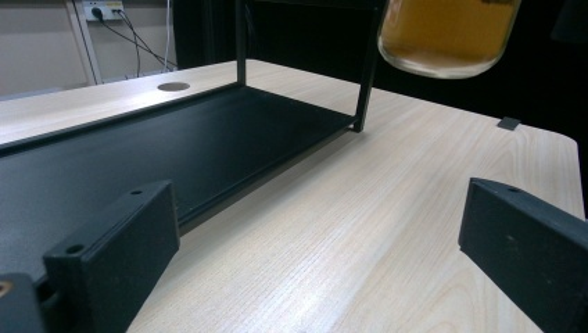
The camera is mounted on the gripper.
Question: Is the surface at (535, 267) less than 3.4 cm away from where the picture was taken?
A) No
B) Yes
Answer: A

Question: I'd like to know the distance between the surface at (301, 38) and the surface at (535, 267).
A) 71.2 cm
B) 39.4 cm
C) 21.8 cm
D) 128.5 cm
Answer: D

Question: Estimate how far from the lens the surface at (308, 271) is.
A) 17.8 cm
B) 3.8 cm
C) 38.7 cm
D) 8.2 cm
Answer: A

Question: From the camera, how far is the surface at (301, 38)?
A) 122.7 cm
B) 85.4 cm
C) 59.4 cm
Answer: A

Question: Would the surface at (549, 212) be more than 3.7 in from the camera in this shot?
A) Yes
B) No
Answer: B

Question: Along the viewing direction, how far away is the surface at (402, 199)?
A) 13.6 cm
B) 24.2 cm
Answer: B

